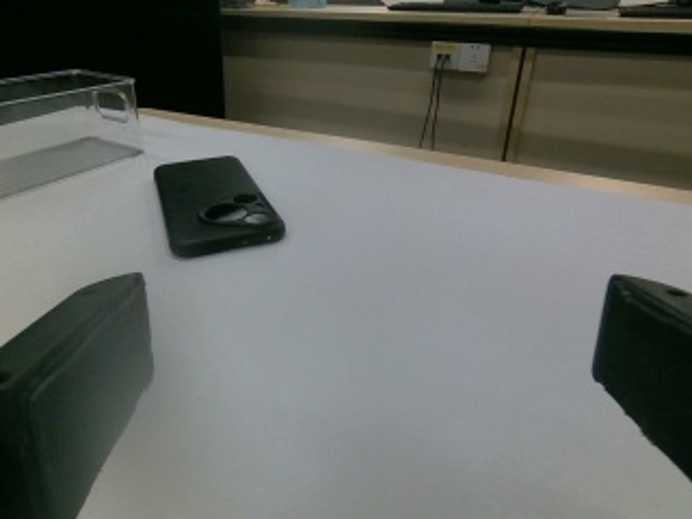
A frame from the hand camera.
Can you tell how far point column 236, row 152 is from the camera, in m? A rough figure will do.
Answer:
0.48 m
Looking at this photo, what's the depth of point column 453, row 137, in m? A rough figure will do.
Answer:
1.56 m
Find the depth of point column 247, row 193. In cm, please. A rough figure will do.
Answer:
36 cm
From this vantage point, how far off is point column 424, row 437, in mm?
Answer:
185 mm
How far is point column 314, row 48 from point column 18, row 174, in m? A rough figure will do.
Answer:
1.39 m
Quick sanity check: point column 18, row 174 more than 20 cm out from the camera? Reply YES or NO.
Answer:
YES
